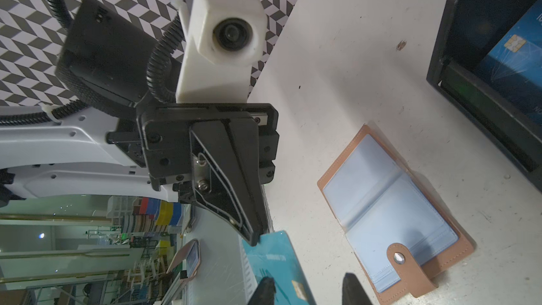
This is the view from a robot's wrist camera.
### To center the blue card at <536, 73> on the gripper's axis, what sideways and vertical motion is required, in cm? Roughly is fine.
right 16 centimeters; up 7 centimeters

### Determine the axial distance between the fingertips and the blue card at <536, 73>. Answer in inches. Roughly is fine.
about 4 inches

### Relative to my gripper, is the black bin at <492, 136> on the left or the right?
right

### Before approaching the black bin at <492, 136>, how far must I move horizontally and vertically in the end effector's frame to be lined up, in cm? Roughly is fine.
right 13 centimeters; up 4 centimeters

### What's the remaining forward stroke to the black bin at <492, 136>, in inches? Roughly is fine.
about 3 inches

